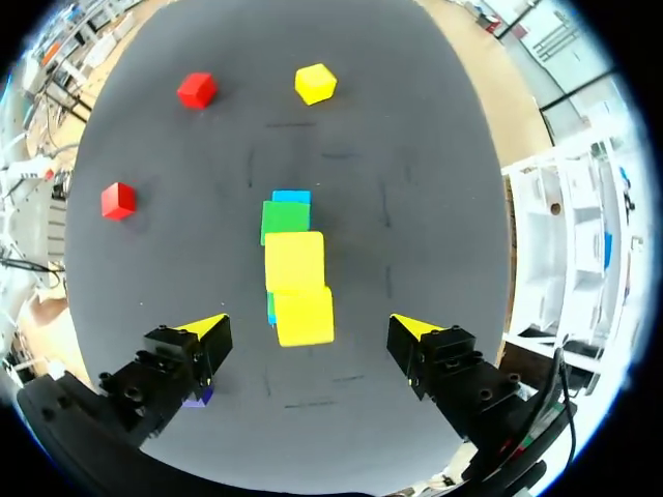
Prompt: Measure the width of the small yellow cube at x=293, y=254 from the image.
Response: Something like 2.9 cm.

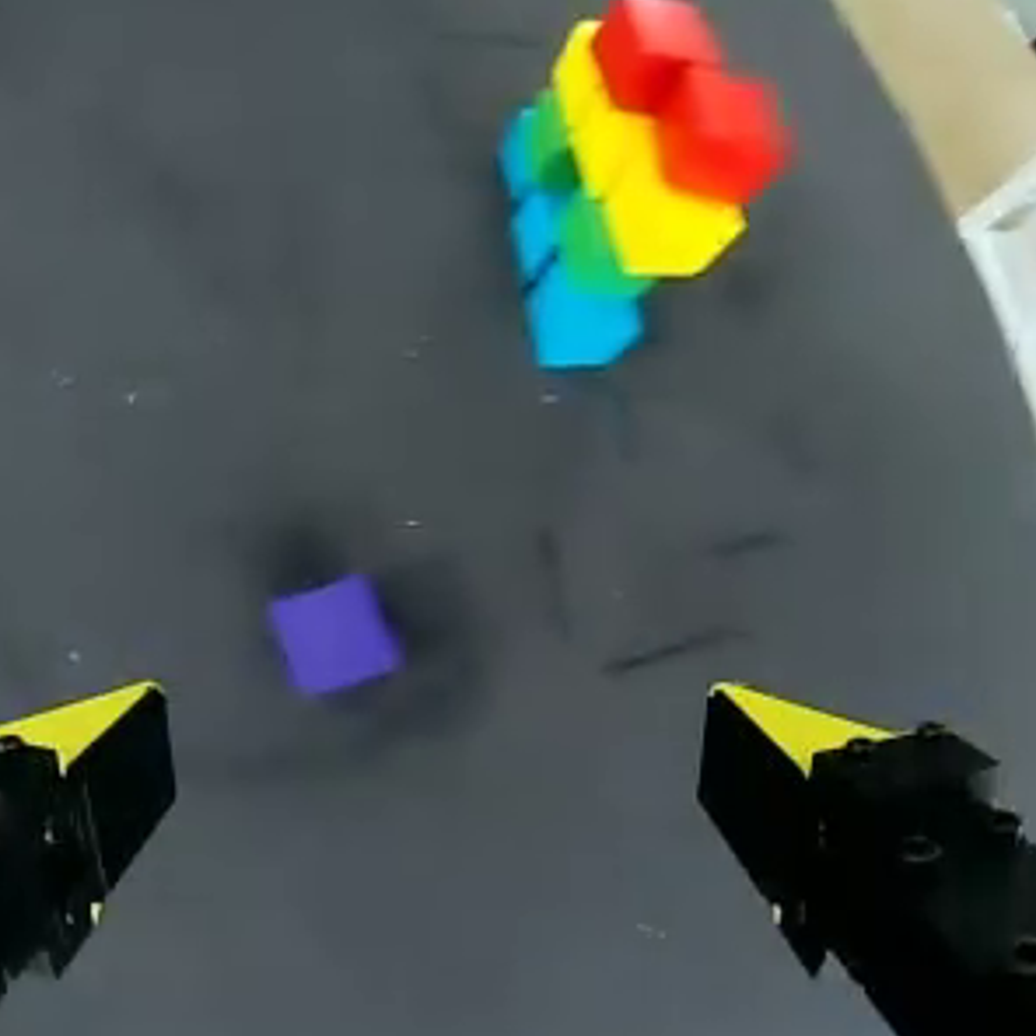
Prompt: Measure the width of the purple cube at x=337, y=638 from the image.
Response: Something like 3.1 cm.

